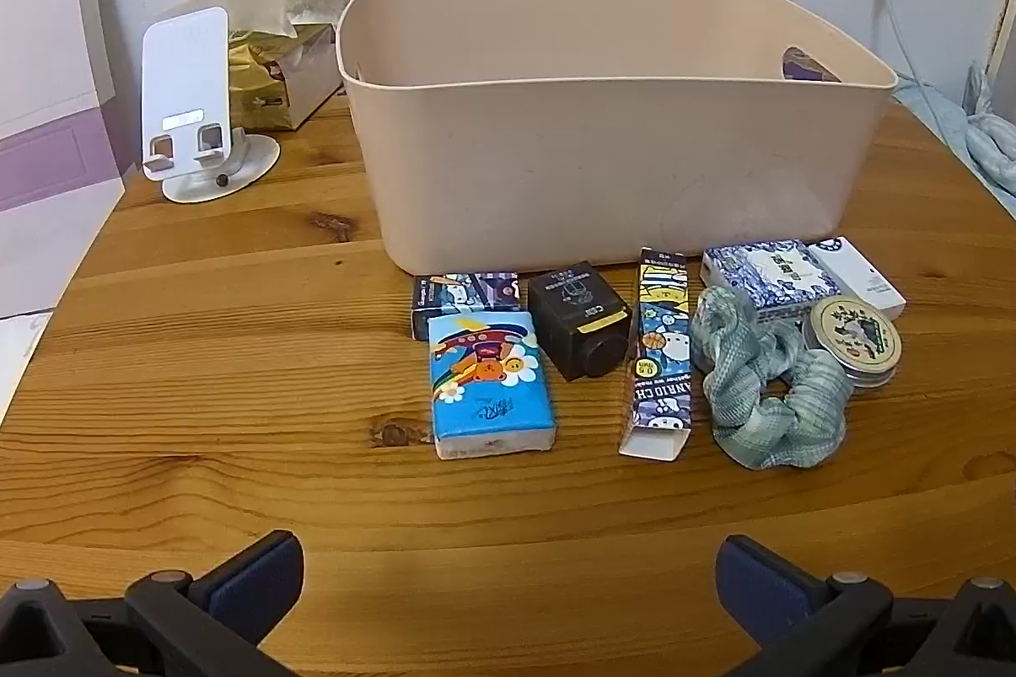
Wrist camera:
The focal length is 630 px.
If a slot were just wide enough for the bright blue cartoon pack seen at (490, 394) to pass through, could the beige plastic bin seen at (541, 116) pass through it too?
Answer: no
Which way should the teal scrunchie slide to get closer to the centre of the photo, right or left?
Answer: left
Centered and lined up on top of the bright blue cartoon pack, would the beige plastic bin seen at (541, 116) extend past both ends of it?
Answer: yes
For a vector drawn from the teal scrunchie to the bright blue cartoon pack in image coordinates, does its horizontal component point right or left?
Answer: left
